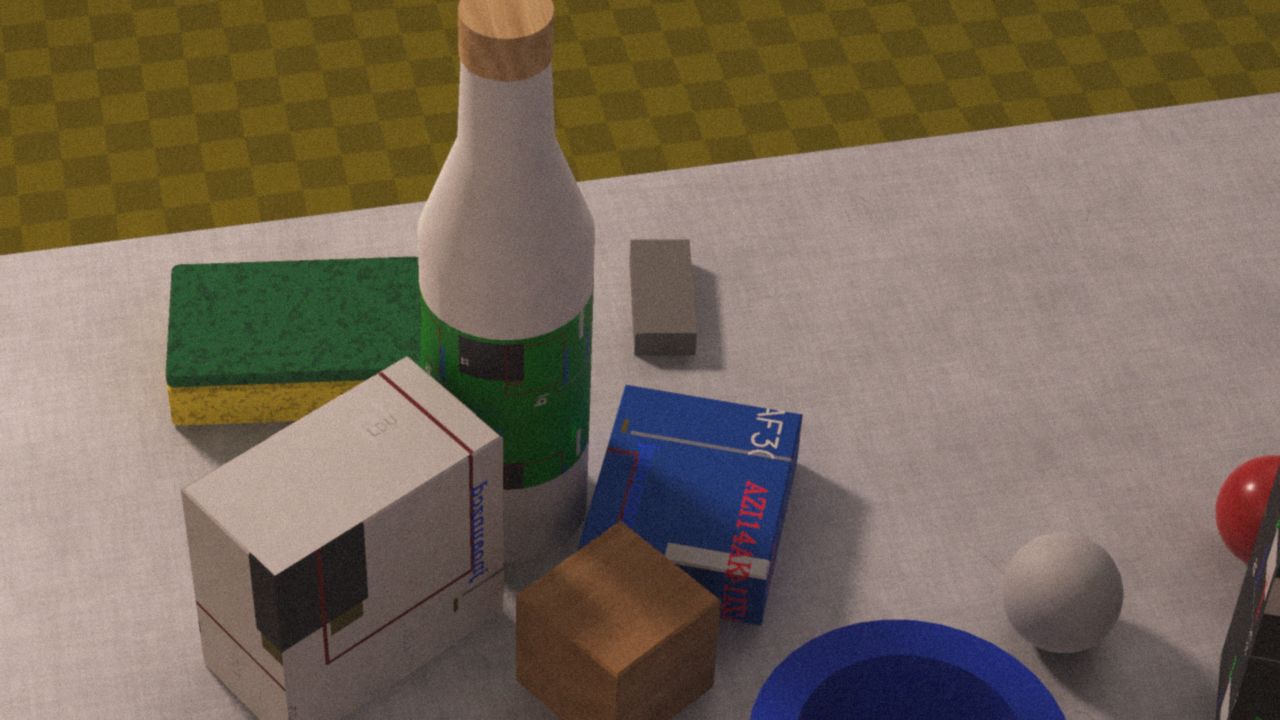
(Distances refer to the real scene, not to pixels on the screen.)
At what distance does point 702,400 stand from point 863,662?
0.15 metres

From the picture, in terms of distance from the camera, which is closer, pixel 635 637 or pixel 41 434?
pixel 635 637

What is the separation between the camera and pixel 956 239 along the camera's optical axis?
1.09 m

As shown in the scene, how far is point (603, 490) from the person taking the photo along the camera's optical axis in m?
0.95

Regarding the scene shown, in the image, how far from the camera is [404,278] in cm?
102.2

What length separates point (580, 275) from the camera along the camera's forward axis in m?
0.88

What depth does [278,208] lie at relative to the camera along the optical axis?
91.74 inches

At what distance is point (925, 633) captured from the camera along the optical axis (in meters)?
0.88

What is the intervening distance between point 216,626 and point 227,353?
137mm

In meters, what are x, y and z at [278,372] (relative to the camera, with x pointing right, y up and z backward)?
(-0.136, -0.005, -0.984)

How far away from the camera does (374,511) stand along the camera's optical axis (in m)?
0.85

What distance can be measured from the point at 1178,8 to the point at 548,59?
1.87 meters

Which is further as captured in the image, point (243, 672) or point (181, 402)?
point (181, 402)

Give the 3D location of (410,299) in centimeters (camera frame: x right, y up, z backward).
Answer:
(-8.9, 2.4, -101.4)

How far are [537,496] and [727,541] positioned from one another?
0.230 ft

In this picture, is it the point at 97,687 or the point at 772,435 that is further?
the point at 772,435

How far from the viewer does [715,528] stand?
93.7cm
